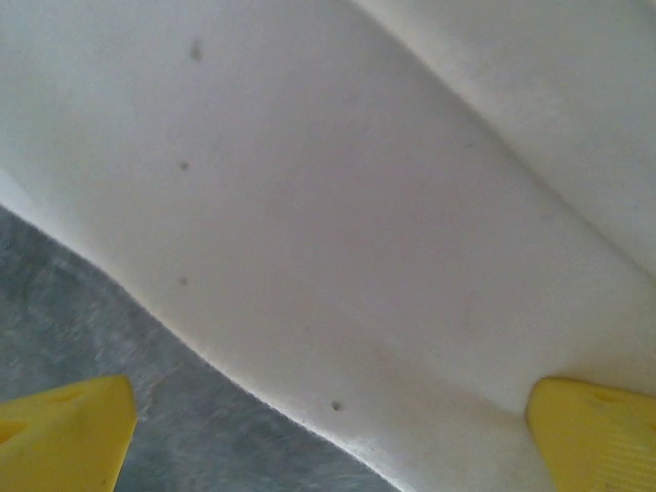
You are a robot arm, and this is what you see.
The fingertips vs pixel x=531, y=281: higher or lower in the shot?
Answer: lower
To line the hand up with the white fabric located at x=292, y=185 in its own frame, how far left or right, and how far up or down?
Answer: 0.8 cm left, 4.8 cm up
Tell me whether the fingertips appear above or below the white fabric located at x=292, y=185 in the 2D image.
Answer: below
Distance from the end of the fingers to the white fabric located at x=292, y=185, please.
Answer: 5.0 cm
